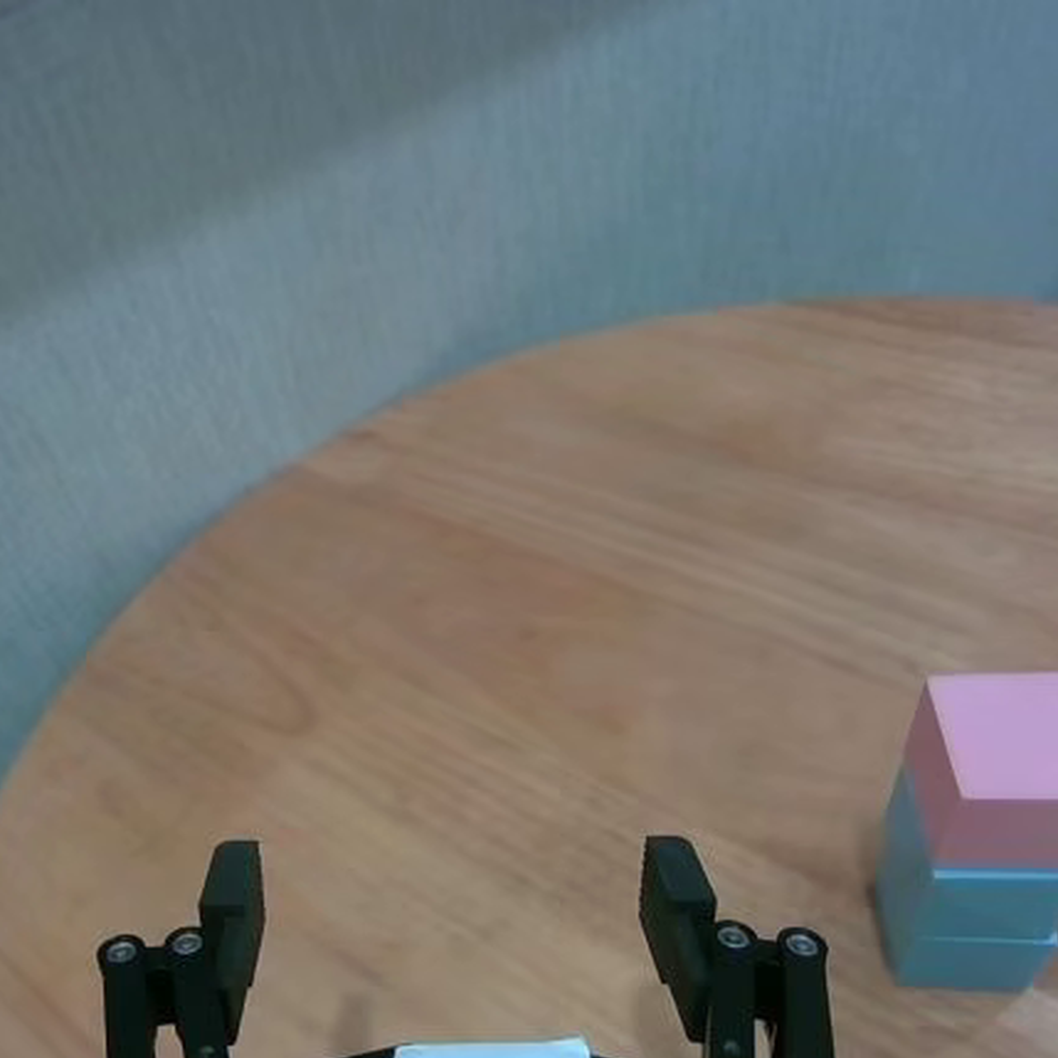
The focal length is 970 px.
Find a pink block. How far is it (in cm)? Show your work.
Pixel: (1012, 758)
Endpoints: (1021, 674), (1021, 866)
Span in the image = 866 − 674 = 192 px
Real span ≈ 3.9 cm
Distance = focal length × real span ÷ span in the image = 970 × 3.9 ÷ 192 = 19.7 cm
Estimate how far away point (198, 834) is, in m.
0.316
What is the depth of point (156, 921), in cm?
29.8
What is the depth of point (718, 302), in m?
0.582
